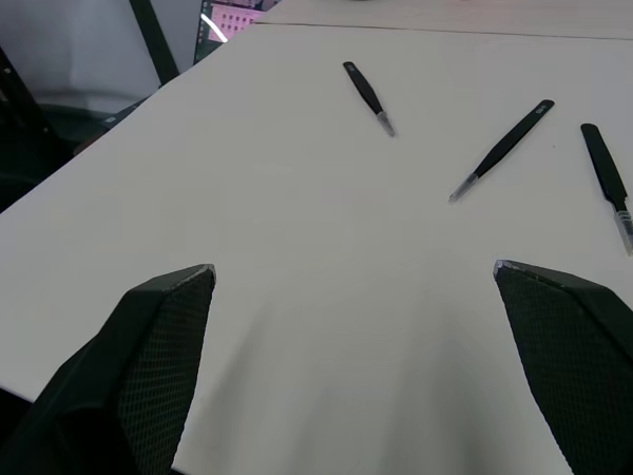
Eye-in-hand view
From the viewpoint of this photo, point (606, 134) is 230 mm away.
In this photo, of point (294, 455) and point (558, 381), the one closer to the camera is point (558, 381).
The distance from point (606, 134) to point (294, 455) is 233 mm.
